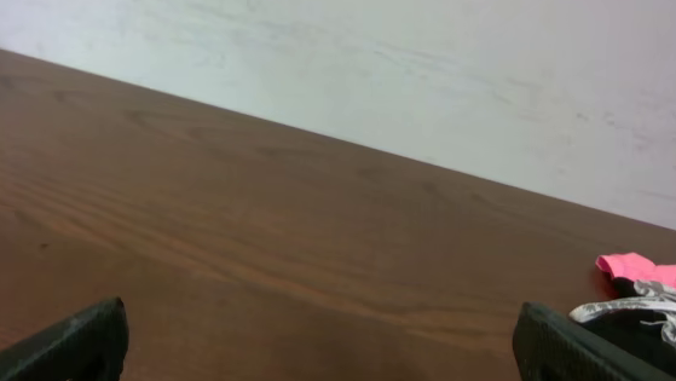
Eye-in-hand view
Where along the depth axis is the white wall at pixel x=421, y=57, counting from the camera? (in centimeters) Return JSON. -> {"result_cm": 54.8}
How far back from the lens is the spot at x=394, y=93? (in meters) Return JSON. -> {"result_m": 0.576}
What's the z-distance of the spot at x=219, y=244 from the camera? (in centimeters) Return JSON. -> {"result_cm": 35.3}
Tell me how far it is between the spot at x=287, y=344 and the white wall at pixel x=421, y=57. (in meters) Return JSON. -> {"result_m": 0.425}
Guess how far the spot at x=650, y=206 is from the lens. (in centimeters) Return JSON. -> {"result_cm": 61.1}
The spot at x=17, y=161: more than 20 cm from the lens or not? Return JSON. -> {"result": true}
